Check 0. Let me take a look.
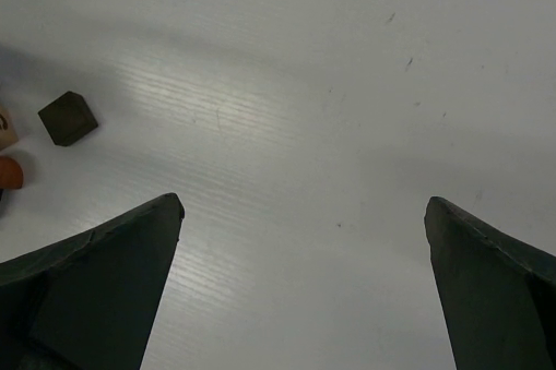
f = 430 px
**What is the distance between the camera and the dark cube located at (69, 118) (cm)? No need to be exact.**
31 centimeters.

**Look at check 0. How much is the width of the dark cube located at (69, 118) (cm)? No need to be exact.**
3 centimeters.

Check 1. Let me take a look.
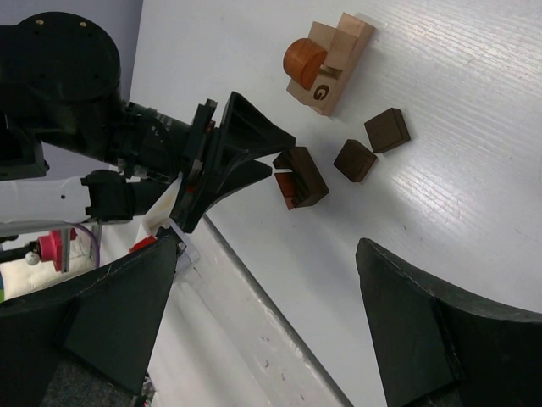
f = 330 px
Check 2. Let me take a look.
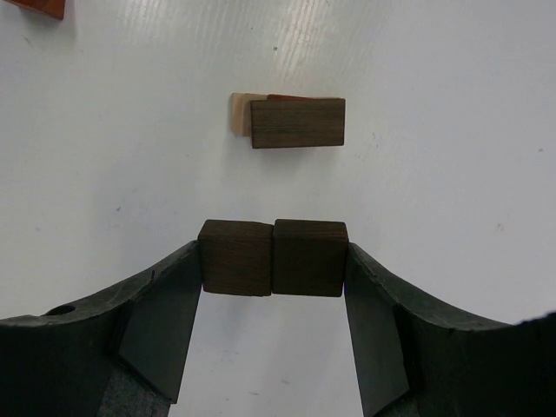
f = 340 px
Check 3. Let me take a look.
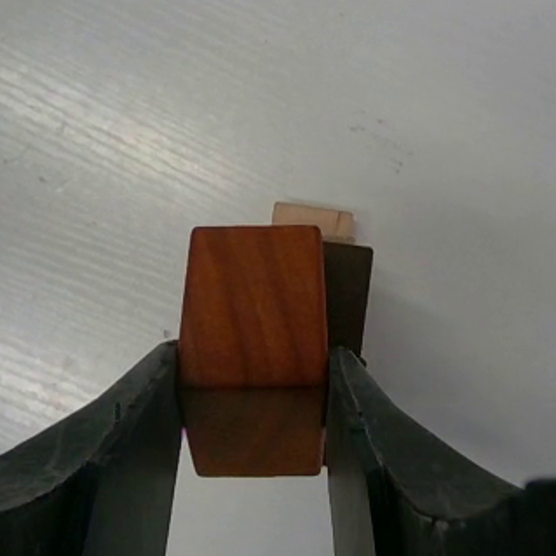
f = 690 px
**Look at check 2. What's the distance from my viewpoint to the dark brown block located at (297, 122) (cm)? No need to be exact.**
21 centimeters.

